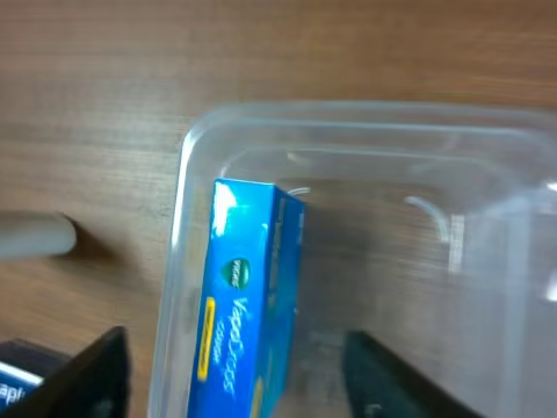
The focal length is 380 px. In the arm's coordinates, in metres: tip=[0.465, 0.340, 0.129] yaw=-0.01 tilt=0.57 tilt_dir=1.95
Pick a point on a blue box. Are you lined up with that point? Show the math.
Blue box: pixel (251, 276)
Going straight down, the gripper lands at: (295, 292)
Gap right in the image ≈ -0.010 m
Gap up in the image ≈ 0.013 m
Image right, in the arm's axes = (cos(yaw), sin(yaw)) = (cos(-0.01), sin(-0.01)) = (1.000, -0.010)
Image up, in the arm's axes = (-sin(yaw), cos(yaw)) = (0.010, 1.000)
Move = gap right × image right + gap up × image up = -0.010 × (1.000, -0.010) + 0.013 × (0.010, 1.000) = (-0.010, 0.013) m
Target = tip + move = (0.465, 0.340) + (-0.010, 0.013) = (0.455, 0.353) m
Distance to move = √((-0.010)² + 0.013²) = 0.016 m
Lined up (within 0.02 m)? 0.016 < 0.02, so yes
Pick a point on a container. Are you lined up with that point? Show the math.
Container: pixel (454, 257)
Going straight down, the gripper lands at: (295, 292)
Gap right in the image ≈ 0.085 m
Gap up in the image ≈ 0.019 m
Image right, in the arm's axes = (cos(yaw), sin(yaw)) = (cos(-0.01), sin(-0.01)) = (1.000, -0.010)
Image up, in the arm's axes = (-sin(yaw), cos(yaw)) = (0.010, 1.000)
Move = gap right × image right + gap up × image up = 0.085 × (1.000, -0.010) + 0.019 × (0.010, 1.000) = (0.085, 0.018) m
Target = tip + move = (0.465, 0.340) + (0.085, 0.018) = (0.550, 0.358) m
Distance to move = √(0.085² + 0.018²) = 0.087 m
Lined up (within 0.02 m)? 0.087 ≥ 0.02, so no
